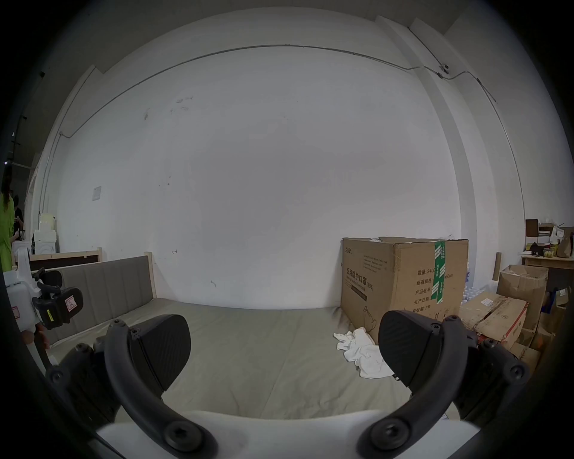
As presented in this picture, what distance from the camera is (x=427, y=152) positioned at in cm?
114.0

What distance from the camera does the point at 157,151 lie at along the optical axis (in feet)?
3.723

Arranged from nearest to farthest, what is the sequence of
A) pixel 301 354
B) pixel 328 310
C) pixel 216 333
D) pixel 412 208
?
pixel 301 354, pixel 216 333, pixel 328 310, pixel 412 208

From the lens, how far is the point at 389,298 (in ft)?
1.758

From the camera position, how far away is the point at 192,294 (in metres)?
1.115

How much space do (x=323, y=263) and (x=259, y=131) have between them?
1.086m

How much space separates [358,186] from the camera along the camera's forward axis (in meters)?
1.139

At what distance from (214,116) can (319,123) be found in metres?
0.875

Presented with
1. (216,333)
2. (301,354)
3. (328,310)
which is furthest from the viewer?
(328,310)

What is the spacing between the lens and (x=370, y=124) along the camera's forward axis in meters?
1.144

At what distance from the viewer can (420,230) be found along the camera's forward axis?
1.140m

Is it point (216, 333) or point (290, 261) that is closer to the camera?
point (216, 333)

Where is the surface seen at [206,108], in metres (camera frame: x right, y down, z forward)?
(-0.716, -1.085, 1.147)

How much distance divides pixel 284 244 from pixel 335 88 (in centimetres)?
145.3

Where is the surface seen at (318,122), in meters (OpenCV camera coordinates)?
(0.247, -0.840, 1.146)

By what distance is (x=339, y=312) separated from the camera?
3.320 ft

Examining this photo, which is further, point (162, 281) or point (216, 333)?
point (162, 281)

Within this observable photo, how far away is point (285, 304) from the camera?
1121mm

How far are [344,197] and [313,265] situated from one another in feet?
1.692

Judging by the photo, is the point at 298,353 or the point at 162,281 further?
the point at 162,281

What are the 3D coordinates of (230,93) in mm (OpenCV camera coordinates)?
(-509, -1229, 1150)

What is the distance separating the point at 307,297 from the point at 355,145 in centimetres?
119.0

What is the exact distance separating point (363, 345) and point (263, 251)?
0.817 m
